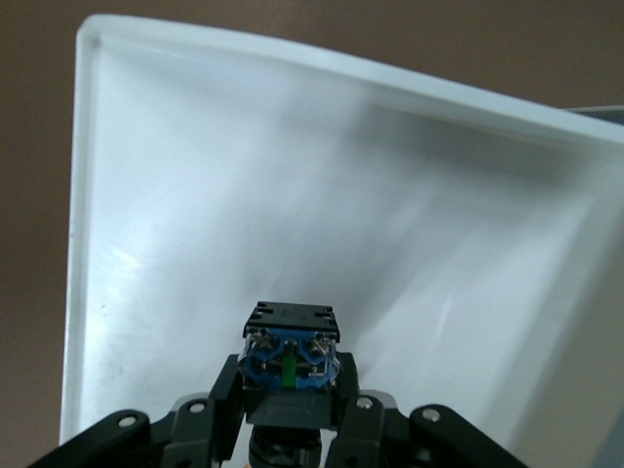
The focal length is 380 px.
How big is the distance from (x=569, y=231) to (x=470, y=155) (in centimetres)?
8.9

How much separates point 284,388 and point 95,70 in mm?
155

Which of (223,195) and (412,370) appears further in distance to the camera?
(412,370)

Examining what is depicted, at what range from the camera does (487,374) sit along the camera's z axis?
27.8 cm

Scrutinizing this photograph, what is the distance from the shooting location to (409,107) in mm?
213

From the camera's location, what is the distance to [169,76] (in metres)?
0.178

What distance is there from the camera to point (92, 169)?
183 mm

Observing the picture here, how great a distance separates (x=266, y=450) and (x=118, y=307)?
0.125 metres

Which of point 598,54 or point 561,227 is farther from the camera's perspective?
point 598,54

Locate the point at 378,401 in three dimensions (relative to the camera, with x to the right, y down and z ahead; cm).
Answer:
(2.0, 5.2, 11.9)

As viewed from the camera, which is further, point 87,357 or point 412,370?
point 412,370

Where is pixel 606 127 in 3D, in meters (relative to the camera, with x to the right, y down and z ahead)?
(0.162, -0.060, 0.207)

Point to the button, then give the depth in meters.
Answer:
[290, 356], 0.137 meters

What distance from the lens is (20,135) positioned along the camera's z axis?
1.123ft

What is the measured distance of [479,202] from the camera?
236 millimetres

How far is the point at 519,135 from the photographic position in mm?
221

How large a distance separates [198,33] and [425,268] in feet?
0.615

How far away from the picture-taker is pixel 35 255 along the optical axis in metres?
0.380
